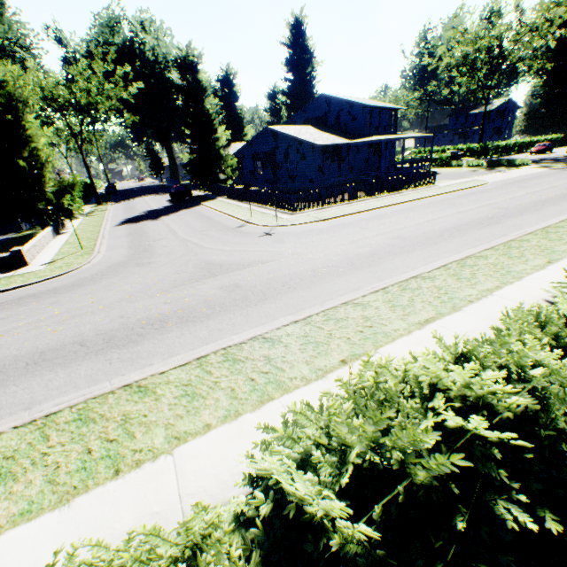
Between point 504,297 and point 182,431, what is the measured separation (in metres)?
7.92

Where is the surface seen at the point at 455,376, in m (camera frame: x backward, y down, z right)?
(-3.30, 1.08, 2.00)

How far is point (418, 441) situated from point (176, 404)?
398 centimetres

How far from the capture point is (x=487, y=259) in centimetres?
942

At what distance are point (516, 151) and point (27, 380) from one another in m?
72.5

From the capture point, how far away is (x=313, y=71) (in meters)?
50.9

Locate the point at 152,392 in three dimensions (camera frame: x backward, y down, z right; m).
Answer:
(-5.26, 2.03, -2.43)

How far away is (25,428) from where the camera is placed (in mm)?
4785

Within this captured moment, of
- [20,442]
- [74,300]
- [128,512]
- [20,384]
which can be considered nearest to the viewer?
[128,512]

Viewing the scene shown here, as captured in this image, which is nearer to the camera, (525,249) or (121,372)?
(121,372)

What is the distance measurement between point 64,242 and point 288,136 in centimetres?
2151

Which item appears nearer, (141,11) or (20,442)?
(20,442)

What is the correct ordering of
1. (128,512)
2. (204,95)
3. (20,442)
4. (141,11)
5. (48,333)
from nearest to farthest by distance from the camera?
(128,512)
(20,442)
(48,333)
(204,95)
(141,11)

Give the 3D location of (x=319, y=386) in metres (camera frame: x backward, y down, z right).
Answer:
(-5.02, 1.83, 0.64)

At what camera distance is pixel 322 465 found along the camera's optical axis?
2654mm

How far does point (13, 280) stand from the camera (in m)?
12.1

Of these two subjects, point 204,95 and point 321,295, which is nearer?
point 321,295

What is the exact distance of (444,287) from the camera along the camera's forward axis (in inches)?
312

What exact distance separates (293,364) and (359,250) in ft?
24.4

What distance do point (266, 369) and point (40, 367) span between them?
532cm

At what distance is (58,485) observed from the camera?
384cm

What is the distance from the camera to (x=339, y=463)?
2.81 meters

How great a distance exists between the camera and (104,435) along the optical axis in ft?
14.8
